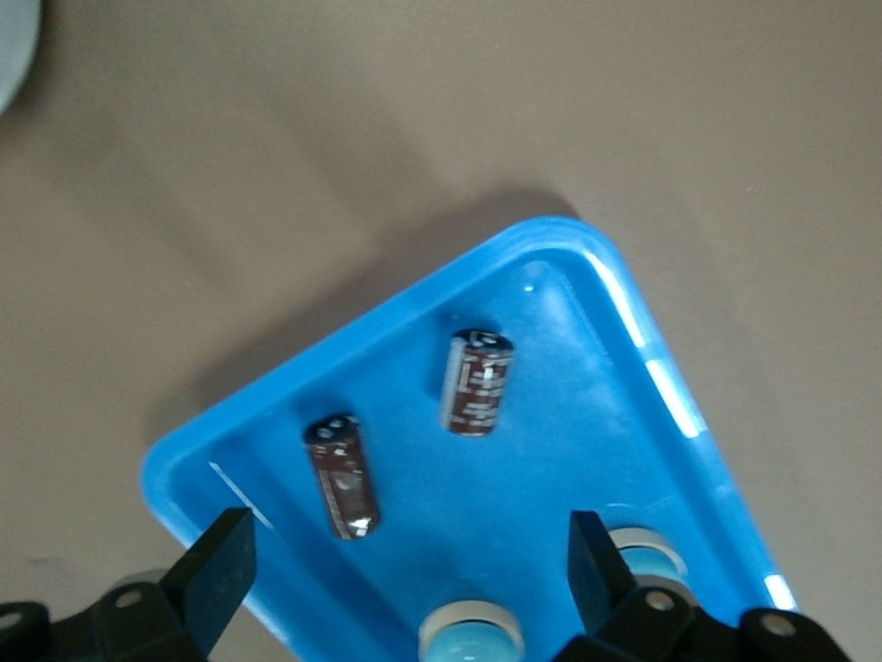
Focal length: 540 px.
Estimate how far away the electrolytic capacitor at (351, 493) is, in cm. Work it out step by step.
Real span ≈ 6.5 cm
Edges: (327, 419), (365, 535)
Span in pixels = √((365 − 327)² + (535 − 419)²) = 122 px
Distance from the camera = focal length × real span ÷ span in pixels = 540 × 6.5 ÷ 122 = 28.8 cm
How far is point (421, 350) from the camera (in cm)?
27.3
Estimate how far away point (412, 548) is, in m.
0.320
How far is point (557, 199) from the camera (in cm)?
25.0
